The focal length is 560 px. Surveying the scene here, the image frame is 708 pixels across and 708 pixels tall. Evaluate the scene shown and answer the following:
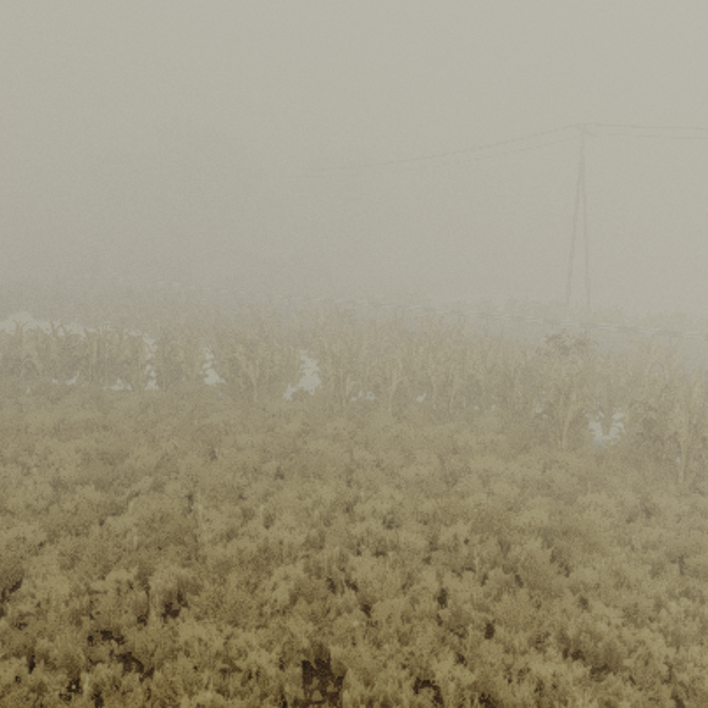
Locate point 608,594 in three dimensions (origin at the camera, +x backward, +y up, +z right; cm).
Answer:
(-658, -300, 318)

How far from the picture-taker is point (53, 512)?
888 centimetres

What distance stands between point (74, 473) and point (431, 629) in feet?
23.7

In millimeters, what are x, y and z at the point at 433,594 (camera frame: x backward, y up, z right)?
(-7019, -3079, 1040)

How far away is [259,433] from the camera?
44.3 ft

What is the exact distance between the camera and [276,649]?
6020 millimetres

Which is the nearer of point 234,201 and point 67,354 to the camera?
point 67,354

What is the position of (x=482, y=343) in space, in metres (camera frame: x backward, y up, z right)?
(-19.16, 0.35, 4.54)

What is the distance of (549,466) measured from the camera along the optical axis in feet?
37.8

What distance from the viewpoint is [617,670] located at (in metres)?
5.89

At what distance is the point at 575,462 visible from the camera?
10.7 meters

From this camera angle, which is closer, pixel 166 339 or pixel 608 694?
pixel 608 694

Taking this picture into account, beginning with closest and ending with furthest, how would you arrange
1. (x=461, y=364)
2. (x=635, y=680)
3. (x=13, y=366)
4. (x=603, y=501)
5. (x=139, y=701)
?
(x=139, y=701) < (x=635, y=680) < (x=603, y=501) < (x=461, y=364) < (x=13, y=366)

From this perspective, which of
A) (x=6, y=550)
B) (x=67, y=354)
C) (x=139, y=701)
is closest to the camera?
(x=139, y=701)

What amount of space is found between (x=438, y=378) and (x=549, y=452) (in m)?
3.46

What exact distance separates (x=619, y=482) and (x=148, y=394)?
12.1 meters

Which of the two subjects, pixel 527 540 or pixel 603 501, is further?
pixel 603 501

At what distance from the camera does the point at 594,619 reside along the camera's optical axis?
252 inches

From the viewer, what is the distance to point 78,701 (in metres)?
5.38
